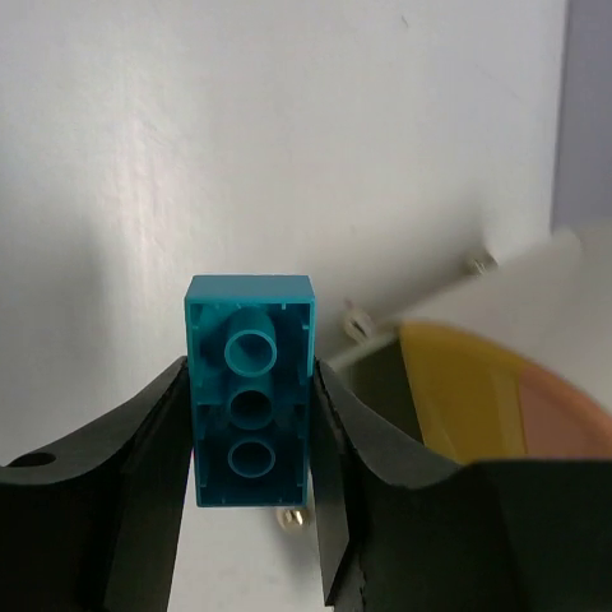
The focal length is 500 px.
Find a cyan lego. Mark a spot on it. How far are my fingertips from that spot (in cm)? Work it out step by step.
Where the fingertips would meet: at (253, 369), depth ~ 14.9 cm
Cyan lego: at (250, 324), depth ~ 12.2 cm
Ahead = object depth - fingertip depth = 12.2 - 14.9 = -2.7 cm
Right of the fingertips ~ 0.0 cm
Down from the fingertips ~ -1.4 cm
Total distance = sqrt(ahead**2 + right**2 + down**2) = sqrt((-2.7)**2 + 0.0**2 + (-1.4)**2) = 3.0 cm
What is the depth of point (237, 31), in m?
0.31
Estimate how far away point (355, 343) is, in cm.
39.0
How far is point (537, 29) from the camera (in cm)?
40.0
